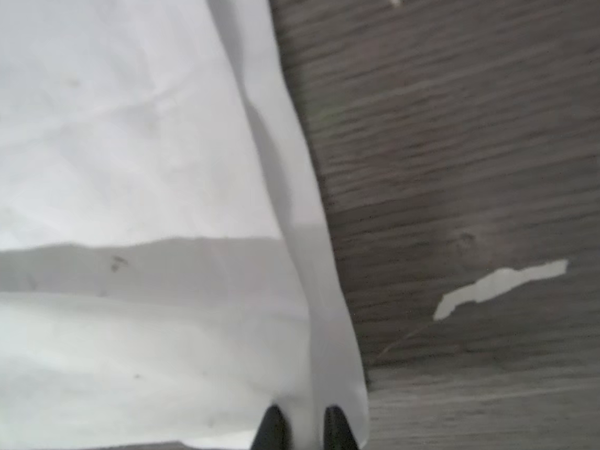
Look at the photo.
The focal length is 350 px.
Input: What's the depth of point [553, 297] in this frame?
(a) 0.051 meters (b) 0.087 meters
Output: b
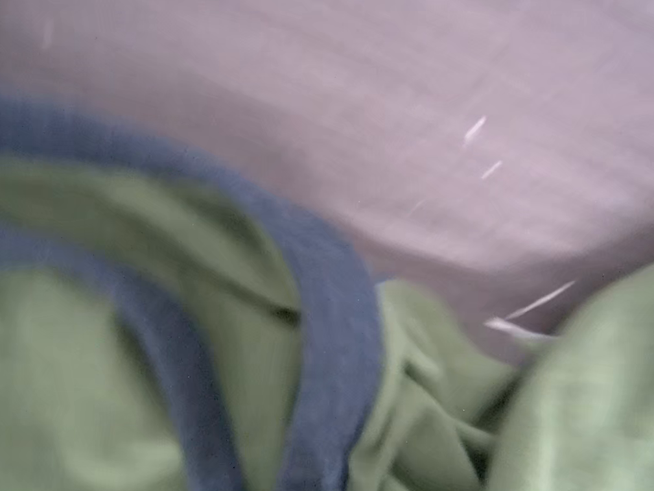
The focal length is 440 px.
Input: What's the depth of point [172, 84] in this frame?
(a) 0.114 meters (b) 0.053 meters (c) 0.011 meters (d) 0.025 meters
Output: a
